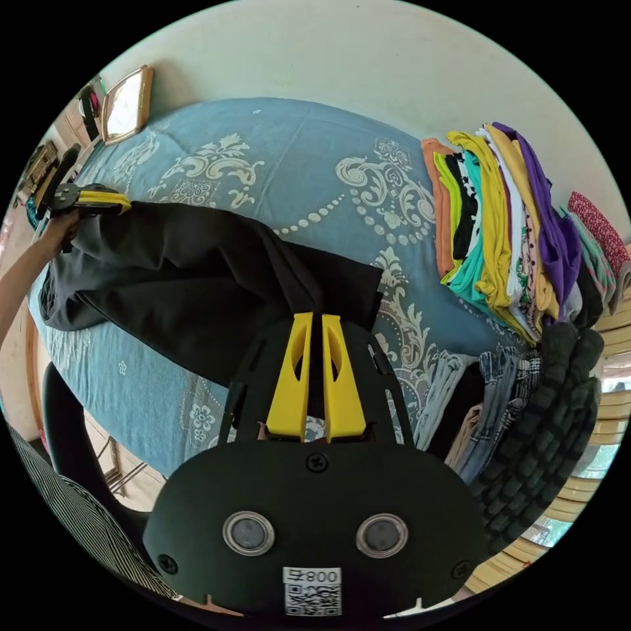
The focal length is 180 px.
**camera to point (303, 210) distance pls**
9.3 inches

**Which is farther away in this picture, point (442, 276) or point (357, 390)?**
Point (442, 276)

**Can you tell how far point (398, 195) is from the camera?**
10.3 inches

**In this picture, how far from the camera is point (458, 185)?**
8.1 inches

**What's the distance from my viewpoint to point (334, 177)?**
9.8 inches

